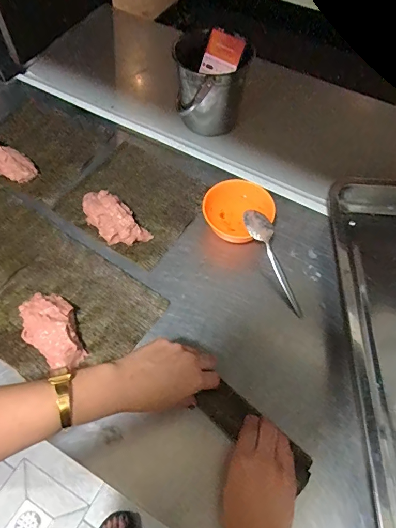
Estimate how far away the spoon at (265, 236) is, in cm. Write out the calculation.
Edge pixels: (243, 213), (302, 314)
Real span parallel to the image plane ≈ 16.8 cm
Apparent span = √((302 − 243)² + (314 − 213)²) = 117 px
Focal length ≈ 380 px
Distance = focal length × real span / apparent span = 380 × 16.8 / 117 = 54.6 cm
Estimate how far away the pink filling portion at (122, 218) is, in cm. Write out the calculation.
Edge pixels: (87, 193), (135, 243)
Real span parallel to the image plane ≈ 10.8 cm
Apparent span = √((135 − 87)² + (243 − 193)²) = 69 px
Distance = focal length × real span / apparent span = 380 × 10.8 / 69 = 59.5 cm
